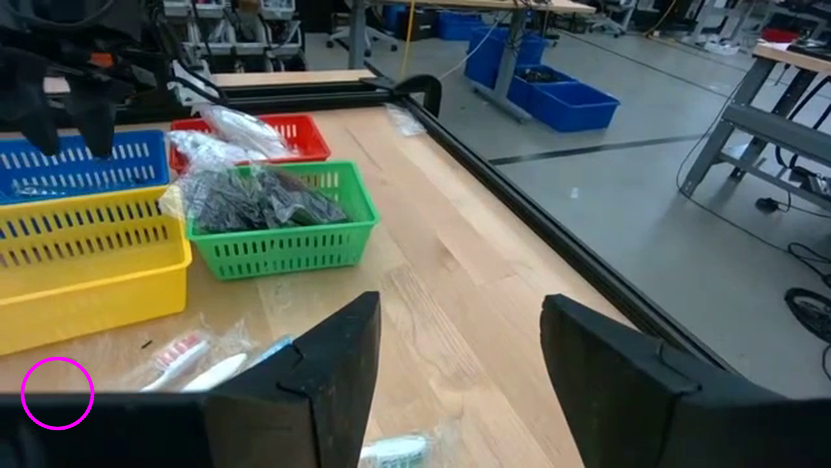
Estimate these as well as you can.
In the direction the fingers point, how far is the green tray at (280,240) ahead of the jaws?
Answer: approximately 22.2 centimeters
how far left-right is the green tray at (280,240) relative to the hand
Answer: 12.3 centimeters to the left
